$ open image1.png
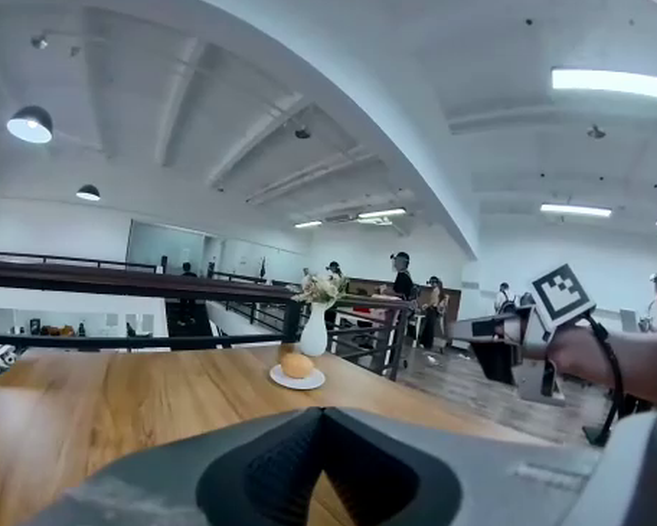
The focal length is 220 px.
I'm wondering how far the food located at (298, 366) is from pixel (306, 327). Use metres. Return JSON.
{"answer_m": 0.25}
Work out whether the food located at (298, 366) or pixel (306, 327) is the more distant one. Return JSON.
{"answer": "pixel (306, 327)"}
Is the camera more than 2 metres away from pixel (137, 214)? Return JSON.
{"answer": true}
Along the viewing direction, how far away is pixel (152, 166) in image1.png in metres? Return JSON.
{"answer_m": 4.41}
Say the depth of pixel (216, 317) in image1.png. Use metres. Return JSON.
{"answer_m": 4.78}
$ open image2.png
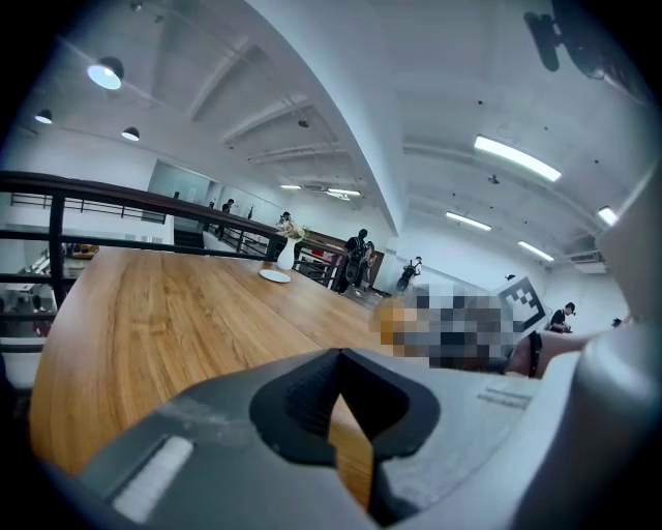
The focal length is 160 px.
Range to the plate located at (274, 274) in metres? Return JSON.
{"answer_m": 0.75}
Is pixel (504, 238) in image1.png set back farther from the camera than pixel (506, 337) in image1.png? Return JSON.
{"answer": true}
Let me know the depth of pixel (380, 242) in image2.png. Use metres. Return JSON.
{"answer_m": 5.13}
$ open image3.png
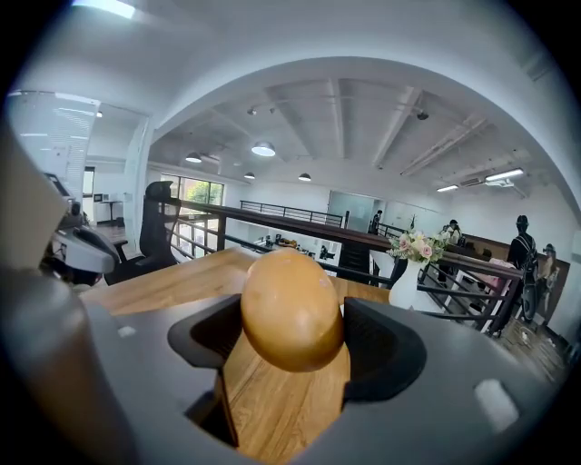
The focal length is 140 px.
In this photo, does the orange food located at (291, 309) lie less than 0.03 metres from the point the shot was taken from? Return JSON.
{"answer": false}
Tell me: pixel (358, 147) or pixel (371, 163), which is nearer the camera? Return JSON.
{"answer": "pixel (358, 147)"}
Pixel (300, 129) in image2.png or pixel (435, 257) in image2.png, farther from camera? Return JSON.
{"answer": "pixel (435, 257) in image2.png"}
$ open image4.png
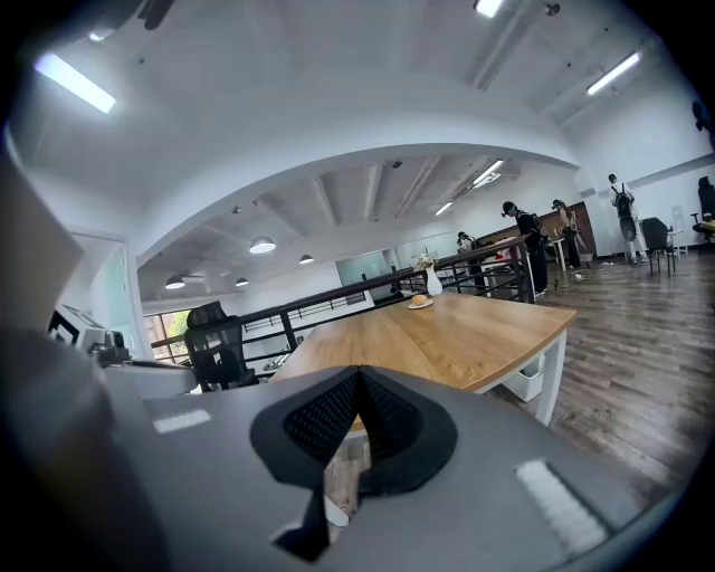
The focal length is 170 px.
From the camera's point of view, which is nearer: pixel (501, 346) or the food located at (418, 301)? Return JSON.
{"answer": "pixel (501, 346)"}
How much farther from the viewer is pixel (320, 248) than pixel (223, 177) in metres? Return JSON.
{"answer_m": 5.53}
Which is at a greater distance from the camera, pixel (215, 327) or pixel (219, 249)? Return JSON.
{"answer": "pixel (219, 249)"}
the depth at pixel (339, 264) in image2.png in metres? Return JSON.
{"answer_m": 2.30}
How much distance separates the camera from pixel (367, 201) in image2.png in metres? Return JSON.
{"answer_m": 5.24}
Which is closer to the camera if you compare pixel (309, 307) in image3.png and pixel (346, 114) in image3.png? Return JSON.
{"answer": "pixel (309, 307) in image3.png"}
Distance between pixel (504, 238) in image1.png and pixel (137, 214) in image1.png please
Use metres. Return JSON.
{"answer_m": 8.39}
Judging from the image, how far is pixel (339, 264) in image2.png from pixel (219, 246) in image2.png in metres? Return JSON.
{"answer_m": 3.94}
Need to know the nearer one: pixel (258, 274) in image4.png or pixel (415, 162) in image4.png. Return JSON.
{"answer": "pixel (415, 162) in image4.png"}
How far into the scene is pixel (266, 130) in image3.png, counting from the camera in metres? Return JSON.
{"answer_m": 3.91}
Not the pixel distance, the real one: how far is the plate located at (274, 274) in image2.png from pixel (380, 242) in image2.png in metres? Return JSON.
{"answer_m": 4.82}
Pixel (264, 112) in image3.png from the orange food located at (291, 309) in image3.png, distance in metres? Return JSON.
{"answer_m": 4.35}
